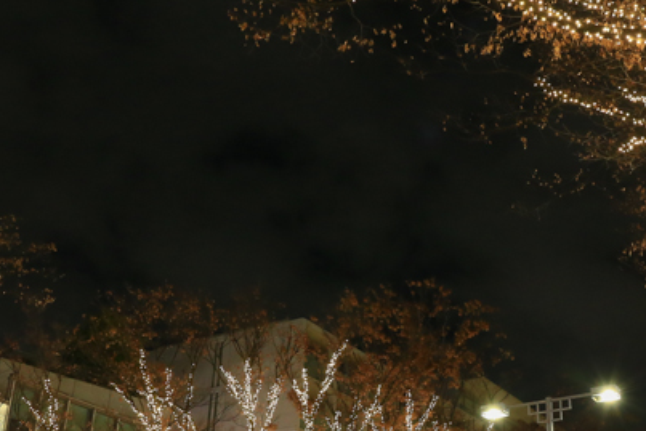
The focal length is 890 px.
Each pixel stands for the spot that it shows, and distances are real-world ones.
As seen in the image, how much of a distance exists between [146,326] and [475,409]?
62.4 ft

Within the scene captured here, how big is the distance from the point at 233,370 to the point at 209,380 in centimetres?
110

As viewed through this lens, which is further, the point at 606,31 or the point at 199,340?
the point at 199,340

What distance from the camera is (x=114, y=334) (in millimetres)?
35370

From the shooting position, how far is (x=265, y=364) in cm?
3573

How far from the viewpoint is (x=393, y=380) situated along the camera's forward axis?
103ft

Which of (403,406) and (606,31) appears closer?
(606,31)

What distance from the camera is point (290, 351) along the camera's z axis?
34766 mm

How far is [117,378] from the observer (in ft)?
108

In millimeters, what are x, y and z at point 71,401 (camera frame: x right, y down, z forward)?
(-7746, 5813, 27995)

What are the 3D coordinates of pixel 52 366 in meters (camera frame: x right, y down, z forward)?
(-8.51, 4.82, 28.72)

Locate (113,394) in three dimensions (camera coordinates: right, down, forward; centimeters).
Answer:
(-686, 596, 2961)

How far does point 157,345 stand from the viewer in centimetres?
3856

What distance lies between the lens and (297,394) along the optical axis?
3314 centimetres

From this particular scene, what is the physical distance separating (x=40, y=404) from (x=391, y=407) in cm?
1154

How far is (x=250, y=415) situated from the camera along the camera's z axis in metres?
17.9

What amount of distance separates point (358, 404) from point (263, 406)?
41.1 feet

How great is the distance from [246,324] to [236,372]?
2.99m

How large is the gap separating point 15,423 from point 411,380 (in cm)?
1317

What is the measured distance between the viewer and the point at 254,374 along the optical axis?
3424cm
